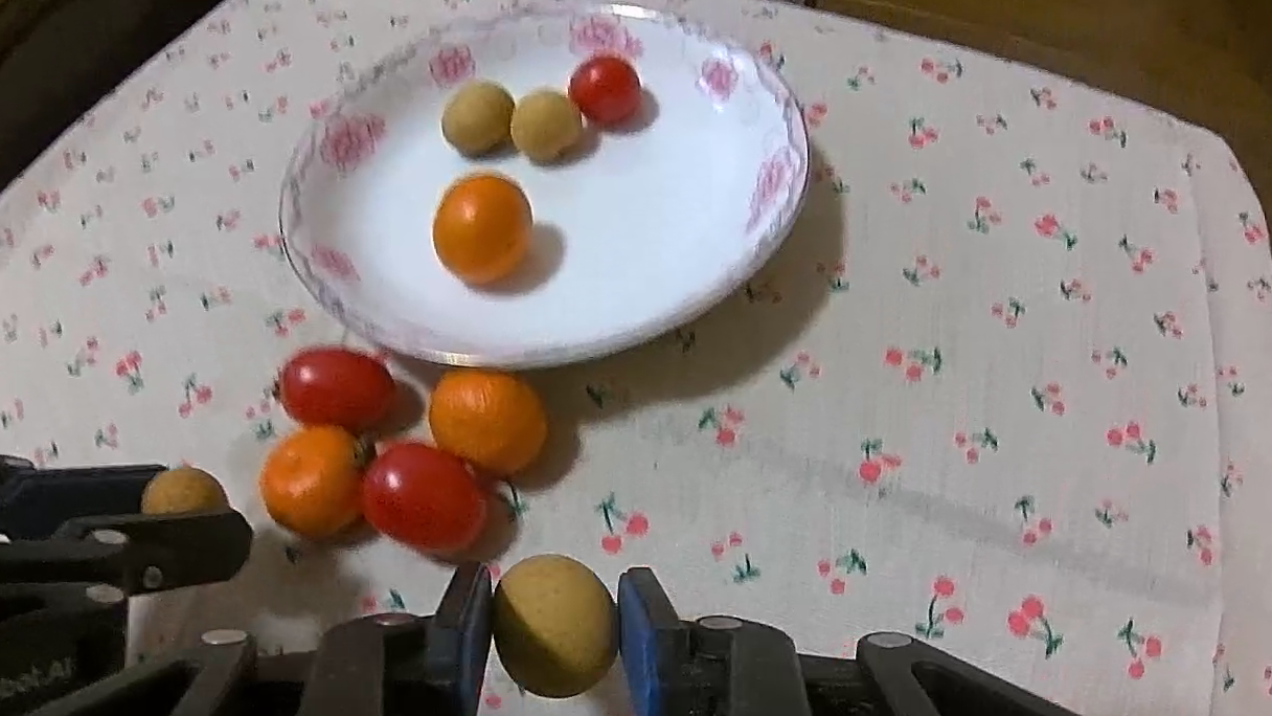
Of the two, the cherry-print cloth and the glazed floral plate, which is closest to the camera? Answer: The cherry-print cloth.
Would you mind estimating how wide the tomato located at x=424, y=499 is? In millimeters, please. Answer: Around 36 millimetres.
